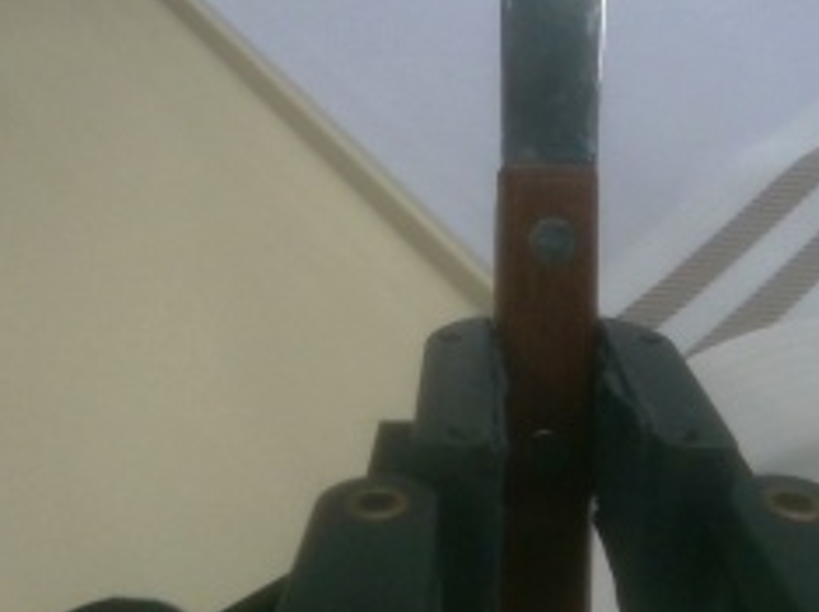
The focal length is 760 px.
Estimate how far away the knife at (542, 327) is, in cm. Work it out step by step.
True span ≈ 1.2 cm
Endpoints: (499, 327), (597, 329)
Span in the image = √((597 − 499)² + (329 − 327)²) = 98 px
Distance from the camera = focal length × true span / span in the image = 760 × 1.2 / 98 = 9.3 cm
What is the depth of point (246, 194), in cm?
25.9
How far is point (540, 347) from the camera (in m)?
0.092
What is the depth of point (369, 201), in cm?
25.6
